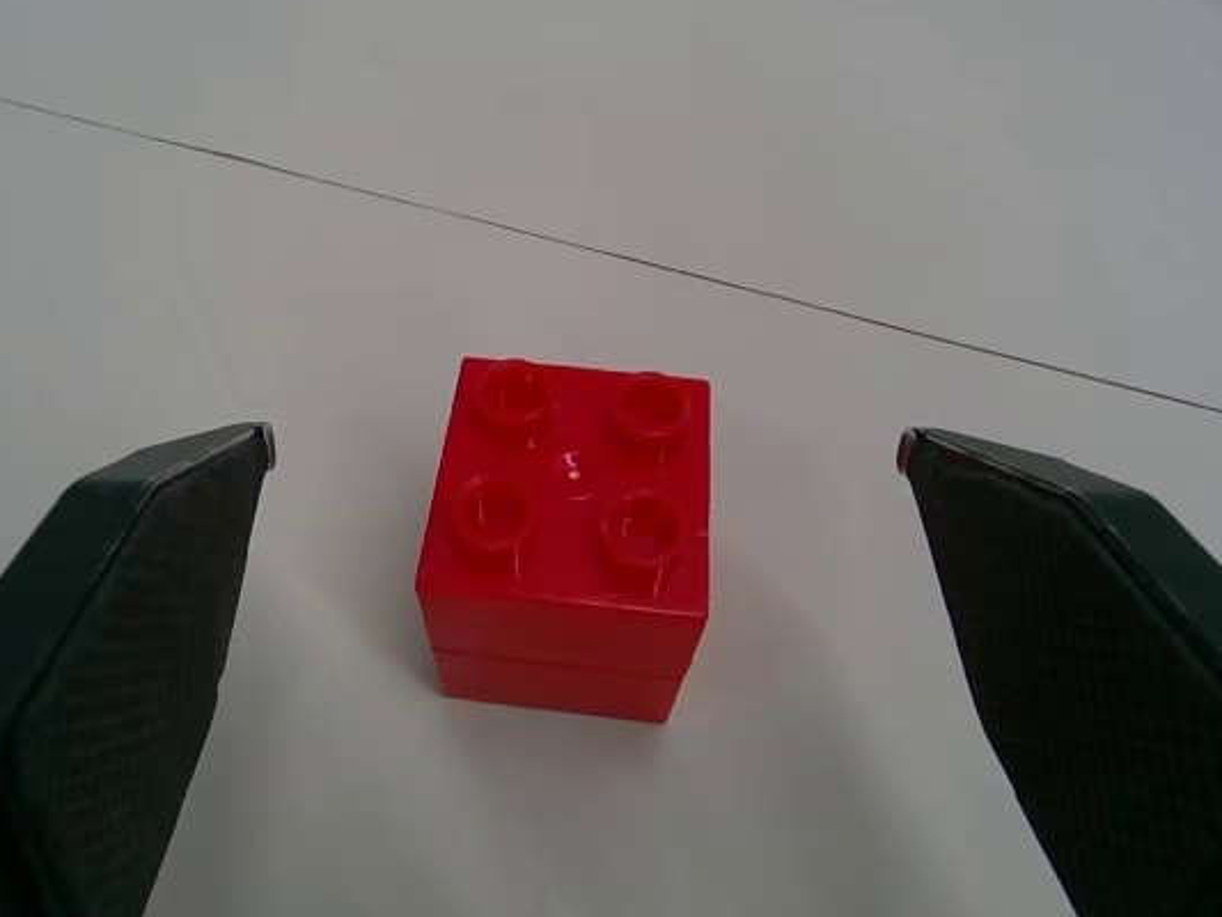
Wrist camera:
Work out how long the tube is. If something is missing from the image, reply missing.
missing
